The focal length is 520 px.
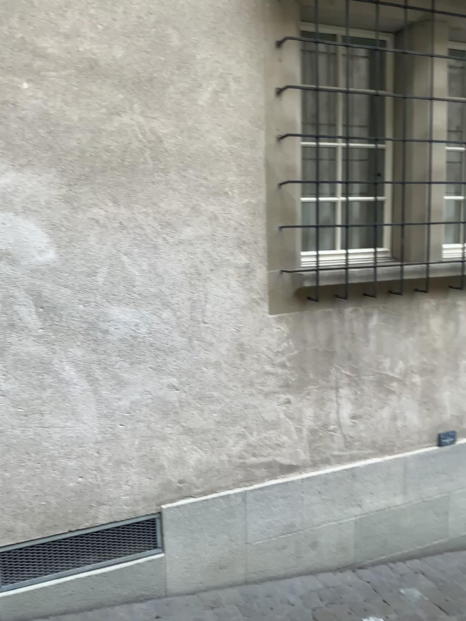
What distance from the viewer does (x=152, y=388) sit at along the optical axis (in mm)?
2174

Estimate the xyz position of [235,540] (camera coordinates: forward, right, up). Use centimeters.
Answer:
(239, 2, -110)

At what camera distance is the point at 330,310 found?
2453 mm

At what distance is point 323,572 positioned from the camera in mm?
2555

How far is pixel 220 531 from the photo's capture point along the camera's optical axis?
237cm

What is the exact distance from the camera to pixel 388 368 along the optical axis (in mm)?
2602

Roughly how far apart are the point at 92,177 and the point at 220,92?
2.11 ft

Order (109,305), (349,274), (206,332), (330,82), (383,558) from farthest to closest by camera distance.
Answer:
(383,558)
(330,82)
(349,274)
(206,332)
(109,305)

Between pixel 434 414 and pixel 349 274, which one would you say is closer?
pixel 349 274

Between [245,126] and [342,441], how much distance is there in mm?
1578

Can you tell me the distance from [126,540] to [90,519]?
0.68ft

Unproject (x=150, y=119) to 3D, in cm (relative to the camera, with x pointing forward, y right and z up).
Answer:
(203, -32, 73)

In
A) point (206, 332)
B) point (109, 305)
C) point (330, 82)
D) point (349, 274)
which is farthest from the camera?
point (330, 82)

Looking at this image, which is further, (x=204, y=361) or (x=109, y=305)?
(x=204, y=361)

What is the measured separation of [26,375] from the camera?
198 centimetres

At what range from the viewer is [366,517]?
2.67m

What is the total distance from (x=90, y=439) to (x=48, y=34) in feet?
5.07

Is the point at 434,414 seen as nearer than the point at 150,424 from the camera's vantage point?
No

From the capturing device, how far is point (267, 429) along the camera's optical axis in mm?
2398

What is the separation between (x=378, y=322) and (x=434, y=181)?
74 cm

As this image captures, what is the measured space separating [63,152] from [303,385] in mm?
1459

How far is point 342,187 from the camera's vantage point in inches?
99.3

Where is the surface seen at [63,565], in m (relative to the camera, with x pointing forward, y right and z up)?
(2.13, -0.70, -1.08)
